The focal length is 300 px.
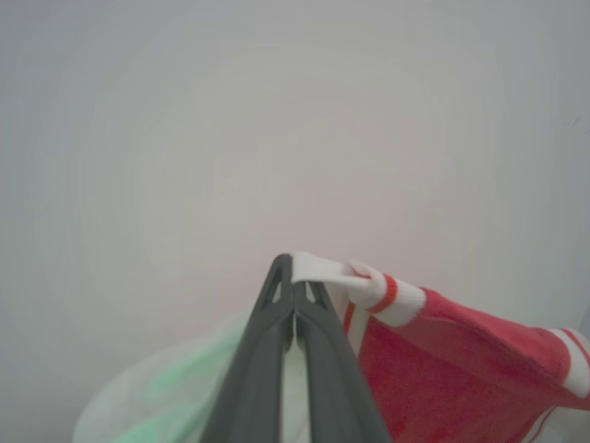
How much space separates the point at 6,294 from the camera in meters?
0.226

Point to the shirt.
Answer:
(445, 369)

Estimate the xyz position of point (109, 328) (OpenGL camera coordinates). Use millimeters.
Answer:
(-148, -86, -235)

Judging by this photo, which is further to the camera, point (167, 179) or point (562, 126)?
point (562, 126)

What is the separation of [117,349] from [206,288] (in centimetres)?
8.5

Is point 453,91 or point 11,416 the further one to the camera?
point 453,91

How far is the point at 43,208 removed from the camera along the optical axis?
239 mm

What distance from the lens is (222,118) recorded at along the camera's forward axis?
254 millimetres

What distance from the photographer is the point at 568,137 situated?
38.8cm

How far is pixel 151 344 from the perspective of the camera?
0.808 ft

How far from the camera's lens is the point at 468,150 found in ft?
1.083

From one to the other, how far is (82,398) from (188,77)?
0.900 feet

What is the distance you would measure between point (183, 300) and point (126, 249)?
0.201 feet

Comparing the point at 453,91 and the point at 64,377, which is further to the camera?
the point at 453,91

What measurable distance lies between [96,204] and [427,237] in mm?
319

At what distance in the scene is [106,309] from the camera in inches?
9.21

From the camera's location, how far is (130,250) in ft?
0.789

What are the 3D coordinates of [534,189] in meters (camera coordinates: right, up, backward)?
(0.309, 0.041, -0.380)
